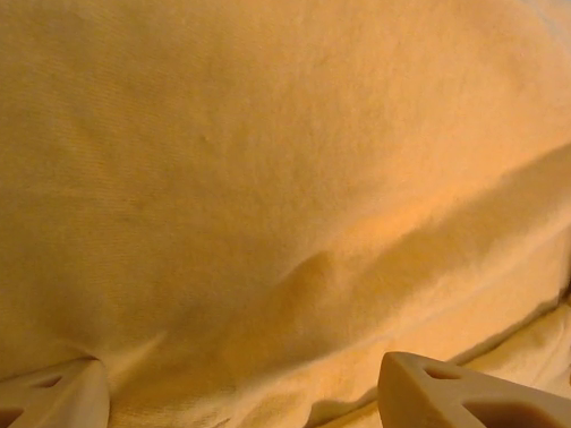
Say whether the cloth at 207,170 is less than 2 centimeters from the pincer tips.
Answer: No
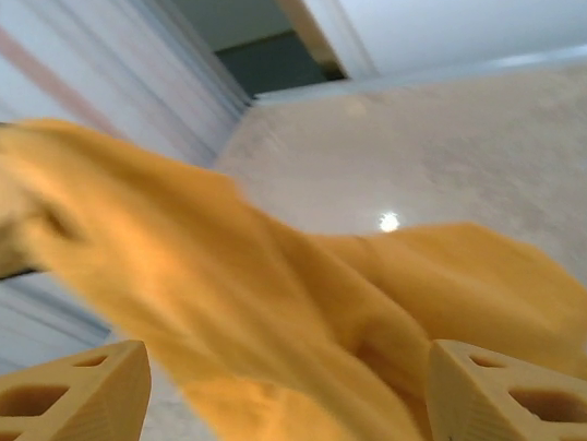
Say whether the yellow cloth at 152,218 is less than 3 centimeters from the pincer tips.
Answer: No
